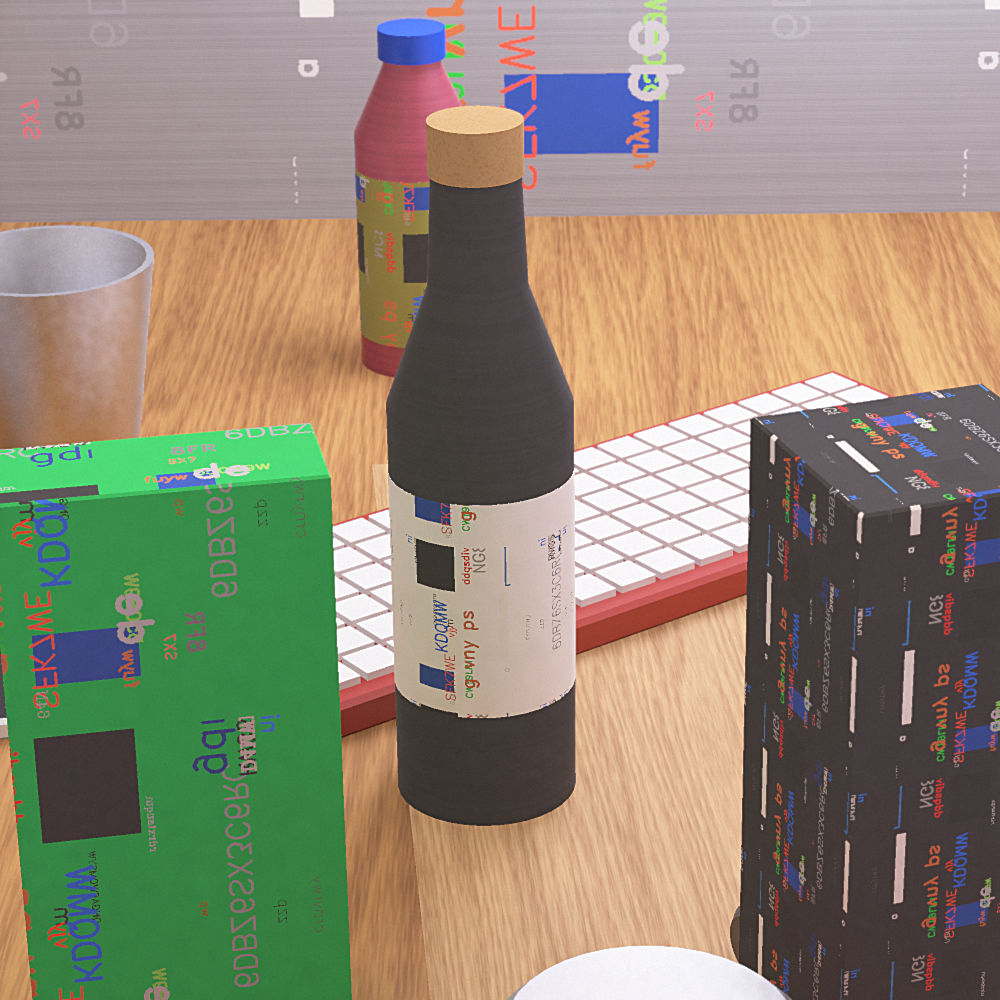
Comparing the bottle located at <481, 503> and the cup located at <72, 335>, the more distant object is the cup.
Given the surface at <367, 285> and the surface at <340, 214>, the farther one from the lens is the surface at <340, 214>.
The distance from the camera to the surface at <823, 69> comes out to 5.0 ft.
